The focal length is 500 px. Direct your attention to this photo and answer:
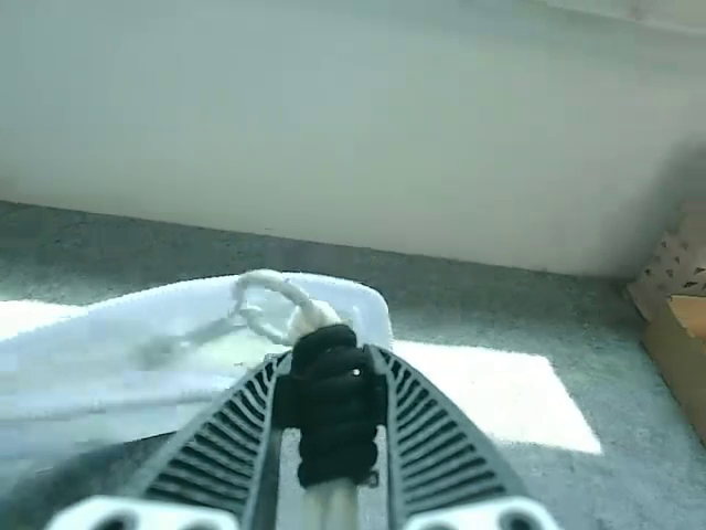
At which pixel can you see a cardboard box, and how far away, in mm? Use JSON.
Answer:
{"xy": [674, 305], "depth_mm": 435}

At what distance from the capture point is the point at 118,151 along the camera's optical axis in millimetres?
450

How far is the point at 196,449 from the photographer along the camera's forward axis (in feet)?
0.278

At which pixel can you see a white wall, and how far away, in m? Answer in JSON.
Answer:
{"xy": [332, 120], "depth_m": 0.433}

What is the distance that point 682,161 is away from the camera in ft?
1.506

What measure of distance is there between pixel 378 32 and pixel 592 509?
0.367 m

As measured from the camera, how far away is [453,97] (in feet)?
1.385

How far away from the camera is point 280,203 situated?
1.579ft

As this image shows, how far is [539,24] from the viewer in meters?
0.386

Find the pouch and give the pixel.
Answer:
(131, 341)

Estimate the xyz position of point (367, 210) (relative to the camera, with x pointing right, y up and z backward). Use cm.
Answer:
(0.2, 5.4, -48.6)

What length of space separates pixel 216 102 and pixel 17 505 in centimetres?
31.7

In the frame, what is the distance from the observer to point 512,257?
1.711ft

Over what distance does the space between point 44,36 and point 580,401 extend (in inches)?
20.00

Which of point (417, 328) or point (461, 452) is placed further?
point (417, 328)

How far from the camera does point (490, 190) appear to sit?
47.5cm

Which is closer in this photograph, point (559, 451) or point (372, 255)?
point (559, 451)

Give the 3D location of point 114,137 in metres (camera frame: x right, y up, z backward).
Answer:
(-0.223, 0.113, -0.443)

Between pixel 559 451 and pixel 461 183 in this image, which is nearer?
pixel 559 451

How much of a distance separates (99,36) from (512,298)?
421mm
